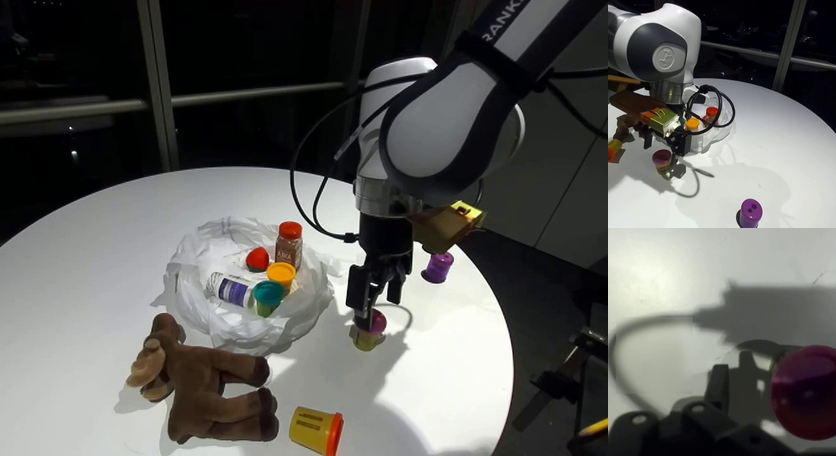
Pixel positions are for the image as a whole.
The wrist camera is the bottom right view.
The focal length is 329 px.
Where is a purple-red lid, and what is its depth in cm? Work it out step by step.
Pixel: (821, 405)
Endpoints: (816, 345), (816, 440)
Size in the image = 440 - 345 = 95 px
Physical size ~ 5.3 cm
Depth = focal length * physical size / size in the image = 329 * 5.3 / 95 = 18.4 cm
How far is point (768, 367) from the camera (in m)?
0.229
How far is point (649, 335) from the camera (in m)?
0.219
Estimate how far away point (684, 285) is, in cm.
21.7
